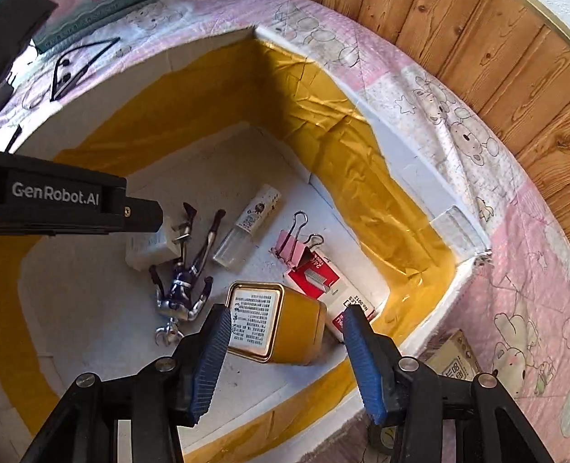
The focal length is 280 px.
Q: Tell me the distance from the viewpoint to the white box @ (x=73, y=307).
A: 19 centimeters
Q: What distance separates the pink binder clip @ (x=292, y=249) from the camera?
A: 21 centimeters
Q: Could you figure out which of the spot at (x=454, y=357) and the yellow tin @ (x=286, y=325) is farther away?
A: the spot at (x=454, y=357)
